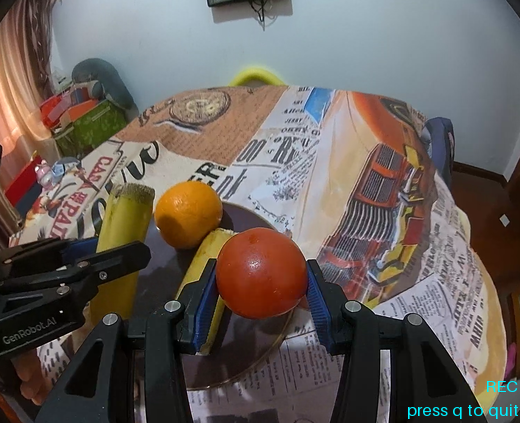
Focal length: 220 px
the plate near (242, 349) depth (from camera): 135 millimetres
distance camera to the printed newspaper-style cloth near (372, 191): 231 millimetres
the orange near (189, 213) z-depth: 172 millimetres
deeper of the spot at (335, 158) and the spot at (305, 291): The spot at (335, 158)
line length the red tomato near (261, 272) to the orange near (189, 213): 104 millimetres
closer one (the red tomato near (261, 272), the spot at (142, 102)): The red tomato near (261, 272)
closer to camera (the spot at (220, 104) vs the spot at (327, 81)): The spot at (220, 104)
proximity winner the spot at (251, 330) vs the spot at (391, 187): The spot at (251, 330)
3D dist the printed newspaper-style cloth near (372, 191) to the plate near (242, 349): 214 millimetres
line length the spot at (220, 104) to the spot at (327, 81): 845 millimetres
